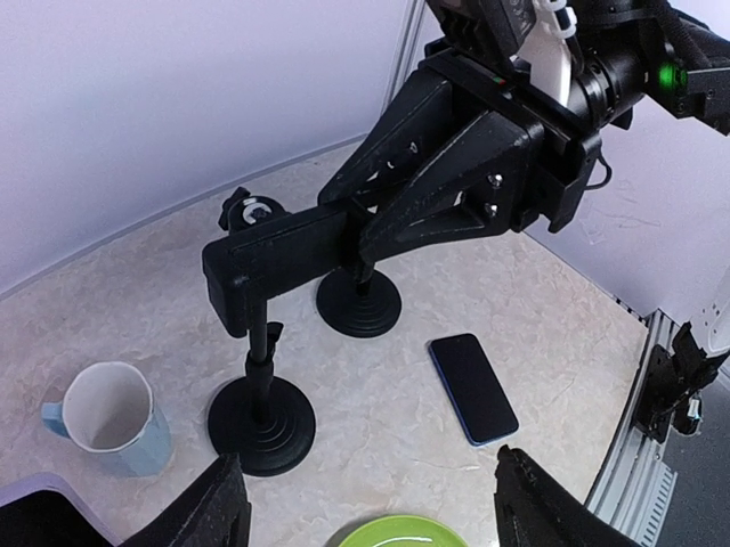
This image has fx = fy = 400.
Query: In the horizontal range covered by the phone located at (487, 418) and the mug located at (107, 413), is the mug located at (107, 413) at the right or left end?
Result: Left.
Query: If the image were wrongly displayed as its mirror image, which way would one look from the phone located at (487, 418) to find the mug located at (107, 413), left or right?
Result: Right.
